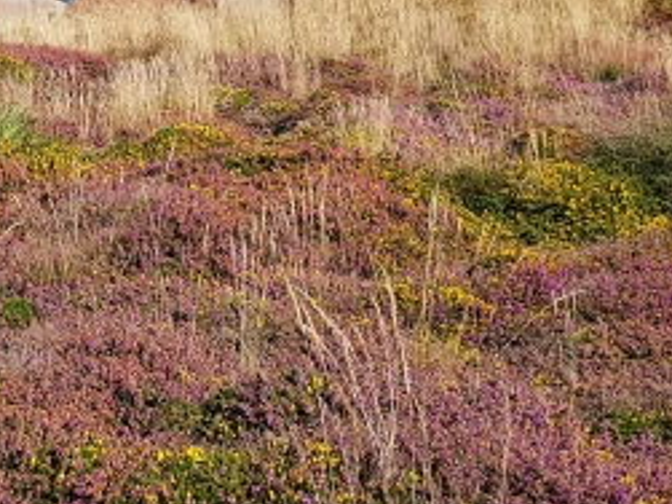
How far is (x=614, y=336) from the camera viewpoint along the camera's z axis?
269 inches

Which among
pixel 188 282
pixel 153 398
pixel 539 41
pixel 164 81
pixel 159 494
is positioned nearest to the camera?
pixel 159 494

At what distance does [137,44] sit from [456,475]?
14.5 meters

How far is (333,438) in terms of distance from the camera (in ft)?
17.0

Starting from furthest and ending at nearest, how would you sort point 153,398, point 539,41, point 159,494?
point 539,41
point 153,398
point 159,494

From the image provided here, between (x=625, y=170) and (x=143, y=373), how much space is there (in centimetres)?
516

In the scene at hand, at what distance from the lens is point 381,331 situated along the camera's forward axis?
5.89 m

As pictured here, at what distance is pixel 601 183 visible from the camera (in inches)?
372

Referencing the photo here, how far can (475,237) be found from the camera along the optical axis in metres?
8.59

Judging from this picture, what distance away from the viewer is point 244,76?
15.7m

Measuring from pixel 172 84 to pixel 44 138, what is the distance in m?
2.60

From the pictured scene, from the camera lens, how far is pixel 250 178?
9.69 m

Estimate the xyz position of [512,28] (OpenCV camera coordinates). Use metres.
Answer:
(2.12, -2.69, 18.01)

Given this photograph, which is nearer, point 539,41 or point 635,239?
point 635,239

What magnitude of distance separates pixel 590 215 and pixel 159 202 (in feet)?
8.33

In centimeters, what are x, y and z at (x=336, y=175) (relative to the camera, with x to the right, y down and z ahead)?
(0, -49, 954)

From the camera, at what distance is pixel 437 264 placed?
7.80m

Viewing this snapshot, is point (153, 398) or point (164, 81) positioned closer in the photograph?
point (153, 398)

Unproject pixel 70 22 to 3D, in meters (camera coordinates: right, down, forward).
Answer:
(-3.94, -3.39, 22.02)

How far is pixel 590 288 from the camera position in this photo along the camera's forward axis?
24.3ft

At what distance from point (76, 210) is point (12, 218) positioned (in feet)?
1.32

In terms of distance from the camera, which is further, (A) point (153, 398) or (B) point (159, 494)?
(A) point (153, 398)

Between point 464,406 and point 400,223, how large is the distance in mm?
3244
